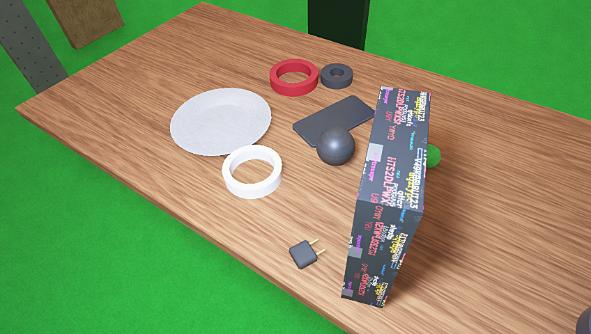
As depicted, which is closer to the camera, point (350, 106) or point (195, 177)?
point (195, 177)

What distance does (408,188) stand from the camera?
303 millimetres

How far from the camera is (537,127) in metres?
0.663

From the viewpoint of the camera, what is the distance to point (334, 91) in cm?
75.6

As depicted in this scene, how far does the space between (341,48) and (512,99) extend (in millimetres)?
389

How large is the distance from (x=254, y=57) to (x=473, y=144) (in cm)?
52.1

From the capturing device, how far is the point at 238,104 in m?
0.730

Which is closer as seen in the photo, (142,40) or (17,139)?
(142,40)

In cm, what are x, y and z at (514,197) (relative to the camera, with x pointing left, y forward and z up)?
(-34.8, 56.3, -4.8)

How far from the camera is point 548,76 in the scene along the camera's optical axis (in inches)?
83.77

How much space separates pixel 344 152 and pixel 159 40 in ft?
2.079

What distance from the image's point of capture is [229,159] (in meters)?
0.606

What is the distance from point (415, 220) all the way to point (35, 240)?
5.720ft

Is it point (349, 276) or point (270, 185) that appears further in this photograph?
point (270, 185)

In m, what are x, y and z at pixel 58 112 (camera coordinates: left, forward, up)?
(0.498, 0.744, 0.115)

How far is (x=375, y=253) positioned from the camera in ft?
1.175

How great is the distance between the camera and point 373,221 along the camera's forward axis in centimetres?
31.7
